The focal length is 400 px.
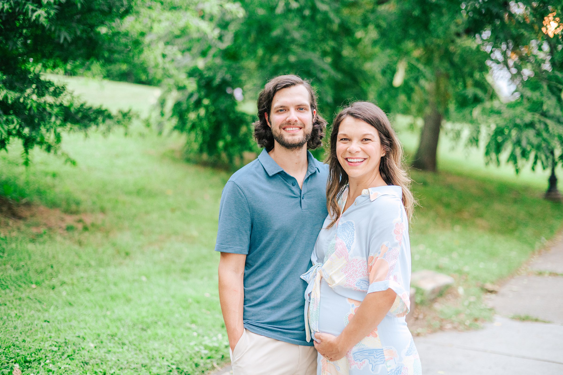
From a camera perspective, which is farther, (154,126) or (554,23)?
(154,126)

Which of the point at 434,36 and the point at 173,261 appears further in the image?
the point at 434,36

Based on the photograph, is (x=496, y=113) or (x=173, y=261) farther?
(x=496, y=113)

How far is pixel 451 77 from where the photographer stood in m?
9.87

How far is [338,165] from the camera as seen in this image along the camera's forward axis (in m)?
2.44

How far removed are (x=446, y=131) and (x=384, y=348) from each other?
28.1 feet

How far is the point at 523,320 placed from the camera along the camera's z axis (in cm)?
511

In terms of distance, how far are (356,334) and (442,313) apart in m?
3.77

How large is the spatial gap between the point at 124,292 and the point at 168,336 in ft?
3.54

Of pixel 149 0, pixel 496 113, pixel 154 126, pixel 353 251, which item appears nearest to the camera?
pixel 353 251

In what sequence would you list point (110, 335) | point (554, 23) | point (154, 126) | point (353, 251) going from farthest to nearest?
point (154, 126) → point (554, 23) → point (110, 335) → point (353, 251)

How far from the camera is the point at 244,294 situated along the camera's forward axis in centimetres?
230

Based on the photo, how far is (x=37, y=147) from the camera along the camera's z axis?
8234 millimetres

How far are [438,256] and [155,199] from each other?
17.7 ft

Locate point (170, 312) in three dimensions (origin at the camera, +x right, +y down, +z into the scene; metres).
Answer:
(-1.22, 1.38, 4.42)

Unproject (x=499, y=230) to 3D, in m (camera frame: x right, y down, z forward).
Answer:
(5.00, 0.97, 9.20)

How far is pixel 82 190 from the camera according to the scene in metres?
7.26

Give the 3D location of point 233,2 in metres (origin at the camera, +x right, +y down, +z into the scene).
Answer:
(-1.01, -3.92, 8.51)

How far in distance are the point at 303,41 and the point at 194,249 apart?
16.6 feet

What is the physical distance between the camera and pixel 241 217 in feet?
7.38

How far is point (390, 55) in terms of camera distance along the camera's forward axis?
888 cm

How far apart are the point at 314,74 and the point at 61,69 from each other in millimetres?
4970

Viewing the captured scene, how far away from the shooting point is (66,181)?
7430 millimetres
